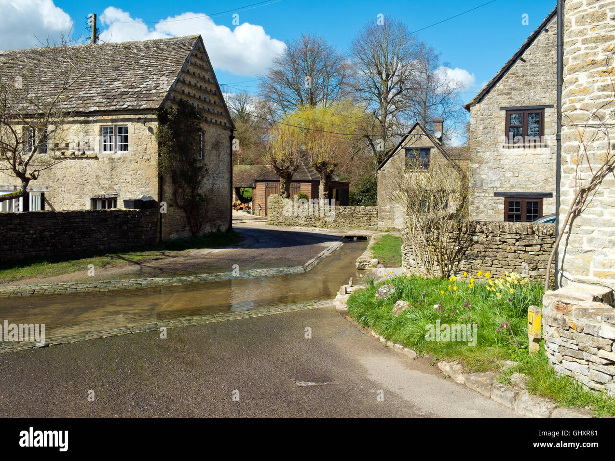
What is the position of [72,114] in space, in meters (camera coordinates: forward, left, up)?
(19.43, 10.12, 5.01)

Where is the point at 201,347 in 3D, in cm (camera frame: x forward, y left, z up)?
(803, 189, -208)

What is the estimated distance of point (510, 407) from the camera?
569cm

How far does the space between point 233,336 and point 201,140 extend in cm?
1541

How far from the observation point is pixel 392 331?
839cm

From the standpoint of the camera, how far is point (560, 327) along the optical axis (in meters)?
5.84

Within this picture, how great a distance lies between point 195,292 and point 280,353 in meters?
5.89

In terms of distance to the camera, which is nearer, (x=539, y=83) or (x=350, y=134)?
(x=539, y=83)

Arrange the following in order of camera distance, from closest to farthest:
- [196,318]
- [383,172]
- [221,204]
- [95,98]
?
1. [196,318]
2. [95,98]
3. [221,204]
4. [383,172]

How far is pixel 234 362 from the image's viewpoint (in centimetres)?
728

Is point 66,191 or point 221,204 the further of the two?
point 221,204

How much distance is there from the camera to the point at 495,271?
11713 millimetres

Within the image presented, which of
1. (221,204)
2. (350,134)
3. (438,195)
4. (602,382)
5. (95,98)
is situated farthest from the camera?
(350,134)

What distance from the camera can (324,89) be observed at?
52.1m

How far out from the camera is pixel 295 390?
6.19 meters

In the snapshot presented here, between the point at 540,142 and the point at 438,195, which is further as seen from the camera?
the point at 540,142

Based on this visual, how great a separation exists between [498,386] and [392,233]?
25.6 metres

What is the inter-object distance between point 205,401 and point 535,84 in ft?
67.5

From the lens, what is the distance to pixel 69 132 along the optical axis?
19888 millimetres

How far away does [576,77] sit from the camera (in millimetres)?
7001

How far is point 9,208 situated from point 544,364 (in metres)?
22.5

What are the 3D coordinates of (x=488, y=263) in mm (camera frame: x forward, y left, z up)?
(11823, -4742, -866)

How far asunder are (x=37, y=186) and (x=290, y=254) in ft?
38.5
